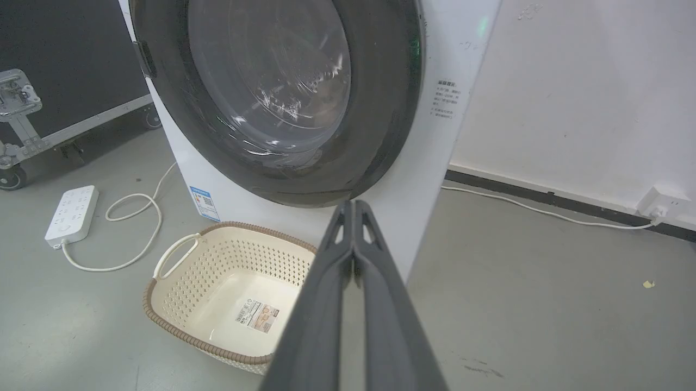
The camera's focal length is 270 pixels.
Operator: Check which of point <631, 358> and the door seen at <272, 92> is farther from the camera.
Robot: point <631, 358>
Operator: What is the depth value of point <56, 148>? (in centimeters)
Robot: 92.2
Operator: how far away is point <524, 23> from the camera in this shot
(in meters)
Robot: 0.684
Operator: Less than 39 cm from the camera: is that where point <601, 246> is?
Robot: no
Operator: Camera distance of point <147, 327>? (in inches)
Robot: 23.2
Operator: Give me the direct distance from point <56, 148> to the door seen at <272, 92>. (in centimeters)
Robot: 102.2
